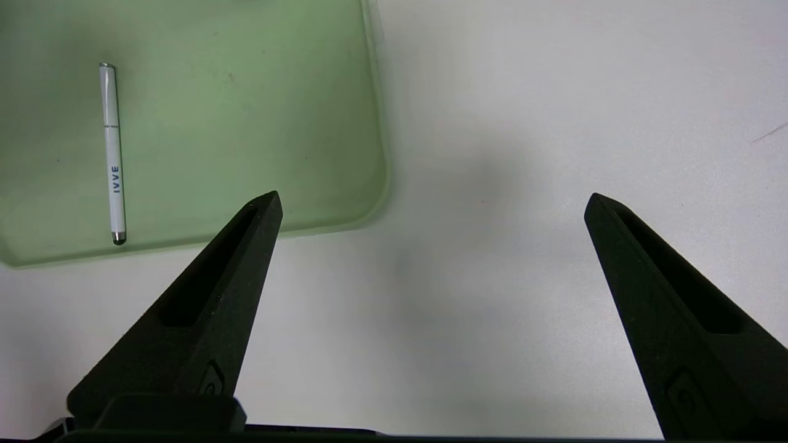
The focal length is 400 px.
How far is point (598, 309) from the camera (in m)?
0.228
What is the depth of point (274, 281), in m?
0.287
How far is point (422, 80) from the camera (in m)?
0.249
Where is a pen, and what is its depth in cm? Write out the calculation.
Pixel: (105, 68)
Edge pixels: (107, 63), (119, 244)
Apparent size = √((119 − 107)² + (244 − 63)²) = 181 px
True size ≈ 14.1 cm
Depth = focal length × true size / apparent size = 400 × 14.1 / 181 = 31.2 cm
